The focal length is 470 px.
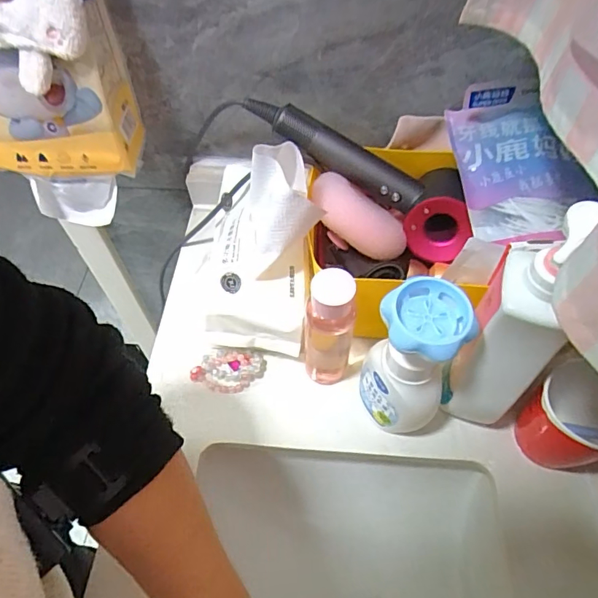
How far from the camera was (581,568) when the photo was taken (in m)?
0.421

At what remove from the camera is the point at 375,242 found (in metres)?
0.488

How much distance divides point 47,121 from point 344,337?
1.268ft

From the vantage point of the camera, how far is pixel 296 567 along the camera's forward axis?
1.774ft

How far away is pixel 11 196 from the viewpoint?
1.891 feet

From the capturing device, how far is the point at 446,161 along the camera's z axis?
0.558m

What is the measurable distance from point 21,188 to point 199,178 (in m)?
0.211

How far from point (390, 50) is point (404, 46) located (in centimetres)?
1.5

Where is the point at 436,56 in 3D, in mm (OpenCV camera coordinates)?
(144, -254, 495)

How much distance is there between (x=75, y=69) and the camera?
18.39 inches

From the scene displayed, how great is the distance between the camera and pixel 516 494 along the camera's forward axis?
461 mm

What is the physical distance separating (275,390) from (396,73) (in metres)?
0.369

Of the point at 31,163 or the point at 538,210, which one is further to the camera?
the point at 31,163

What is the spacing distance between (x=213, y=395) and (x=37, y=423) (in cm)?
26.2

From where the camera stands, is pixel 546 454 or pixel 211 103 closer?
pixel 546 454

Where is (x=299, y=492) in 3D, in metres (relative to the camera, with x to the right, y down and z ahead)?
(0.001, 0.220, 0.537)

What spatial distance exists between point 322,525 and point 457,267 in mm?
327

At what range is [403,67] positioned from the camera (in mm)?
504

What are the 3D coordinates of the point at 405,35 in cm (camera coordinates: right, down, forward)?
(10.8, -26.6, 47.7)

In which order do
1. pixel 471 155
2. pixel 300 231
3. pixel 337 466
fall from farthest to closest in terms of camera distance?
1. pixel 337 466
2. pixel 471 155
3. pixel 300 231

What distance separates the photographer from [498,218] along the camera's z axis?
1.516 ft

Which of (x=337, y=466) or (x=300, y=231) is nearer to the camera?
(x=300, y=231)

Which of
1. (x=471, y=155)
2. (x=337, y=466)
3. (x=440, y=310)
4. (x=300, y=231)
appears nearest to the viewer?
(x=440, y=310)
